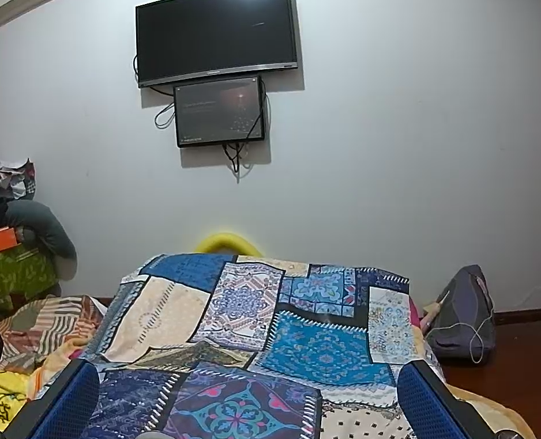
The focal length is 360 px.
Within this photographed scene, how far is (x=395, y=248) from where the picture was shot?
1625 millimetres

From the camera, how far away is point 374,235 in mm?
1626

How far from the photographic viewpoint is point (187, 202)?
1.678m

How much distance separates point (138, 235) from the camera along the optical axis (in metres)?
1.730

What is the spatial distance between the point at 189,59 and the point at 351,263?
1206 mm

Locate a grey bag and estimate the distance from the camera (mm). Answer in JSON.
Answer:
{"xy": [464, 310], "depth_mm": 1388}

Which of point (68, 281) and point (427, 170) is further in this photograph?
point (68, 281)

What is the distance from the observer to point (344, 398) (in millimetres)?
470

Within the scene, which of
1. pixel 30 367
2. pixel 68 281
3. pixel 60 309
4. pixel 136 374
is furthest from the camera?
pixel 68 281

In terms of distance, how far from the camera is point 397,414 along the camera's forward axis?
403 mm

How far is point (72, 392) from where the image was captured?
0.081 m

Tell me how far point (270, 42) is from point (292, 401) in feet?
4.679

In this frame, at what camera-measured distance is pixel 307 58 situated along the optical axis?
4.915 ft

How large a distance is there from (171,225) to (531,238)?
189.8cm

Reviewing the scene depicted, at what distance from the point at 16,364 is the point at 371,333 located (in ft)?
3.179

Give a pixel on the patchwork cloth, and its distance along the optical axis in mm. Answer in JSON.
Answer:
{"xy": [314, 345], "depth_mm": 742}

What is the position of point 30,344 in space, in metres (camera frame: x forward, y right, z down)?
(0.924, -0.786, 0.390)

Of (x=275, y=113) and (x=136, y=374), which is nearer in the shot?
(x=136, y=374)

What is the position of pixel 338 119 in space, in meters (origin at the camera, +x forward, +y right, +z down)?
(1.539, 0.307, -0.451)
